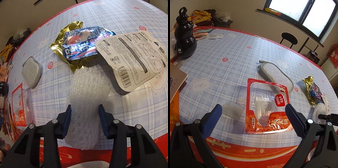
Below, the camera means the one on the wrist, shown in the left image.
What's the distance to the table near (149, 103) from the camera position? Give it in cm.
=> 11.1 cm
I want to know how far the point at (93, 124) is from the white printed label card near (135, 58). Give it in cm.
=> 13.2 cm
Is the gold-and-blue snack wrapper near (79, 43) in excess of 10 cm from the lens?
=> Yes
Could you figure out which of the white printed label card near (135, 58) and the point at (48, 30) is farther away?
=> The point at (48, 30)
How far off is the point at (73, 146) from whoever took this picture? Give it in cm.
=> 10.9 cm
